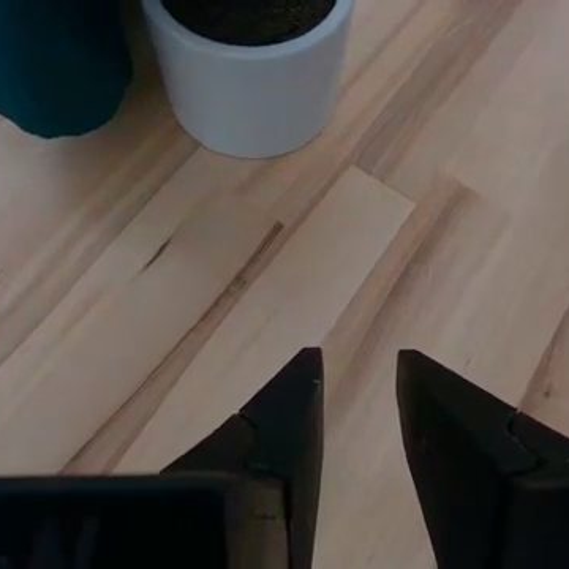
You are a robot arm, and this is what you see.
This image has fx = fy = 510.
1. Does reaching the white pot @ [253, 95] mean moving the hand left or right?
left
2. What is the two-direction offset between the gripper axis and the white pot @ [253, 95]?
3.8 cm to the left / 5.9 cm up
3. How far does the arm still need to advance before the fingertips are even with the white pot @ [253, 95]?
approx. 14.5 cm
